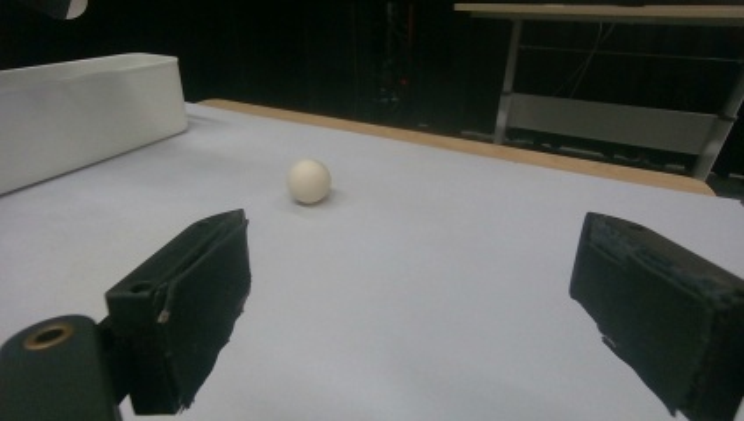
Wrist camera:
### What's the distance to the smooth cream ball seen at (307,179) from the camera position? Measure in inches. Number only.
12.8

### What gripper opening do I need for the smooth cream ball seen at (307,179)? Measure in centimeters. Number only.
3.6

